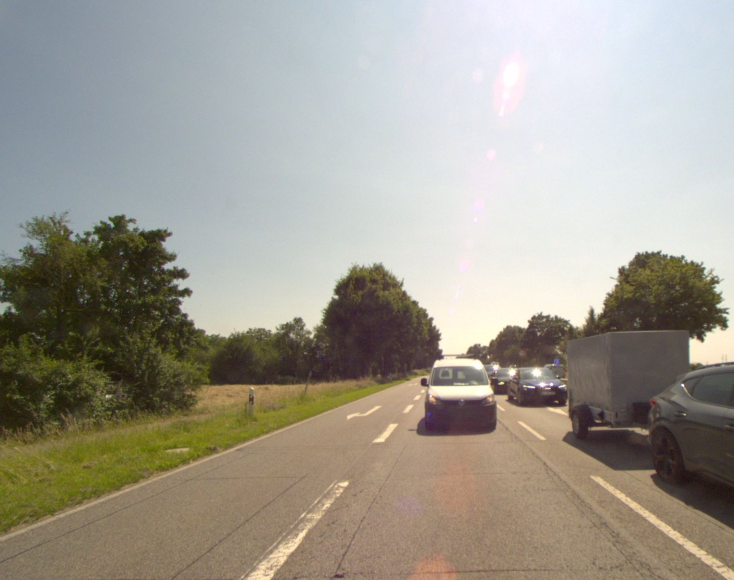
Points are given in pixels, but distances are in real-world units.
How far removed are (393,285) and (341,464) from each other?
4304cm

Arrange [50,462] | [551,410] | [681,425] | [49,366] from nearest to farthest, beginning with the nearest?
[681,425] → [50,462] → [551,410] → [49,366]

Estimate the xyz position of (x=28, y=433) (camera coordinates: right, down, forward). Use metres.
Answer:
(-10.99, 4.88, 15.93)

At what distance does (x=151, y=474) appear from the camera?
7176mm

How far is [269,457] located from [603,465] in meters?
6.10

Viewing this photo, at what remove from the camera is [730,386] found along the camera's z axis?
397cm

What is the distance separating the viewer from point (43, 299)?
22.7 meters

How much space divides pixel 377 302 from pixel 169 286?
932 inches

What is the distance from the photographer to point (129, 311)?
25092mm

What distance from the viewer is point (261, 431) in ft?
37.8

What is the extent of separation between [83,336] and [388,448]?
67.6 ft

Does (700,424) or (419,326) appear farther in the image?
(419,326)

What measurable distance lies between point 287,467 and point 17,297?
785 inches

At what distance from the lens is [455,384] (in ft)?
40.4

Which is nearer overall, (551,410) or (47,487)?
(47,487)

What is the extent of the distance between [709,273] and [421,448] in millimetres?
36778

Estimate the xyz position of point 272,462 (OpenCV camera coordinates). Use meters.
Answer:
(-1.68, 3.12, 7.90)

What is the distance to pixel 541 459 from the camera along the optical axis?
6.81m

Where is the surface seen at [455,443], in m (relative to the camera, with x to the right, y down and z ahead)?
(1.89, 3.24, 8.72)

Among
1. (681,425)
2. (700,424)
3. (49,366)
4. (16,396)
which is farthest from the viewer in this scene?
(49,366)

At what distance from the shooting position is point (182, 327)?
27441 mm

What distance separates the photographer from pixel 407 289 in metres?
50.2

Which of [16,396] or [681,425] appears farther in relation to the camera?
[16,396]
